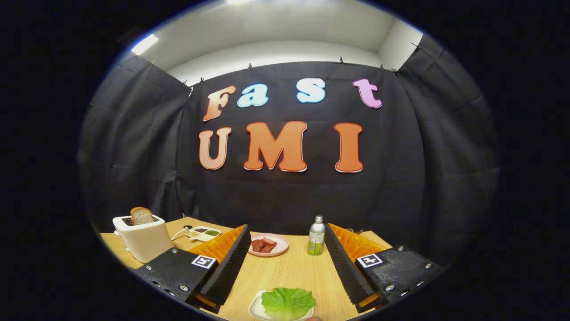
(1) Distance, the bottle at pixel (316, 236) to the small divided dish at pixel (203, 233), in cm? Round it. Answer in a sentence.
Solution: Measured in 3D, the distance from the bottle at pixel (316, 236) to the small divided dish at pixel (203, 233) is 52 centimeters.
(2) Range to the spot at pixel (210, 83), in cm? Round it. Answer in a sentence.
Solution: The estimated depth of the spot at pixel (210, 83) from the camera is 101 centimeters.
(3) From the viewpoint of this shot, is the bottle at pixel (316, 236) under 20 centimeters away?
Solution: No
